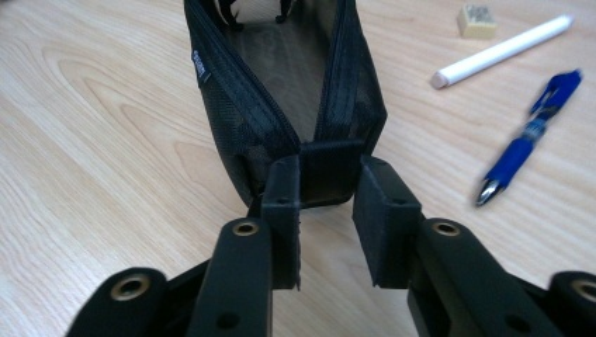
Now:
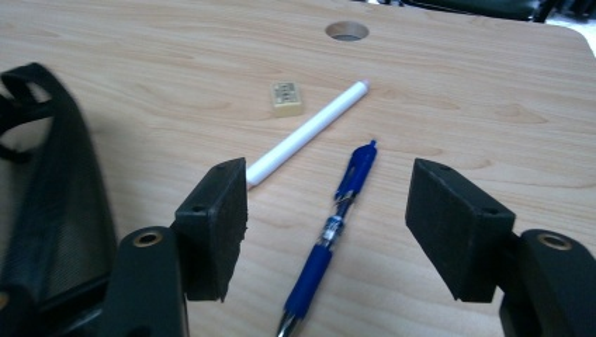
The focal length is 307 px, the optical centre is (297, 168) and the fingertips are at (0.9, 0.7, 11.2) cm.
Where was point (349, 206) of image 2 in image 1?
[549, 118]
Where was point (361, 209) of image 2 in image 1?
[557, 126]
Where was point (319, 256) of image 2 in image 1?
[522, 148]
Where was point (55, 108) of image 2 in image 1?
out of view
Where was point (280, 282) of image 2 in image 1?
[474, 163]
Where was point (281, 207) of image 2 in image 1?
[472, 108]
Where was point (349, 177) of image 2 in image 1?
[550, 96]
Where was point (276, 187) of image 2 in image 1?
[465, 92]
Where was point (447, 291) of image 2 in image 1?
out of view
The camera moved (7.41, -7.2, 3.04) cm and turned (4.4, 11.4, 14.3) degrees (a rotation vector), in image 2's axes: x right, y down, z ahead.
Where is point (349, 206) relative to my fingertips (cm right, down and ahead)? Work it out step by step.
Match in image 1: (549, 118)
Lens distortion: small
Corrected for the turn = (549, 118) rotated by (-4.4, -11.4, -14.3) degrees = (444, 101)
Disparity in y = 101 − 206 = -105 px
Pixels from centre = 101 − 168 = -67 px
Depth = (focal length × move down − pixels from centre × move ahead) ÷ disparity = (307 × (-7.2) − (-67) × 3.04) ÷ (-105) = (-2210.4 − (-203.68)) ÷ (-105) = -2006.72 ÷ (-105) = 19.1 cm
Right of the camera = (x − centre x) × depth ÷ focal length = (349 − 297) × 19.1 ÷ 307 = 3.2 cm
Down from the camera = (y − centre y) × depth ÷ focal length = (206 − 168) × 19.1 ÷ 307 = 2.4 cm
Offset = (right, down, depth) − fingertips = (3.2, 2.4, 19.1) − (0.9, 0.7, 11.2) = (2.3, 1.7, 7.9) cm
Between the fingers? no
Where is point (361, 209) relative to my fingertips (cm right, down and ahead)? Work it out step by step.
Match in image 1: (557, 126)
Lens distortion: small
Corrected for the turn = (557, 126) rotated by (-4.4, -11.4, -14.3) degrees = (452, 106)
Disparity in y = 106 − 209 = -103 px
Pixels from centre = 106 − 168 = -62 px
Depth = (focal length × move down − pixels from centre × move ahead) ÷ disparity = (307 × (-7.2) − (-62) × 3.04) ÷ (-103) = (-2210.4 − (-188.48)) ÷ (-103) = -2021.92 ÷ (-103) = 19.6 cm
Right of the camera = (x − centre x) × depth ÷ focal length = (361 − 297) × 19.6 ÷ 307 = 4.1 cm
Down from the camera = (y − centre y) × depth ÷ focal length = (209 − 168) × 19.6 ÷ 307 = 2.6 cm
Offset = (right, down, depth) − fingertips = (4.1, 2.6, 19.6) − (0.9, 0.7, 11.2) = (3.2, 1.9, 8.4) cm
Between the fingers? no
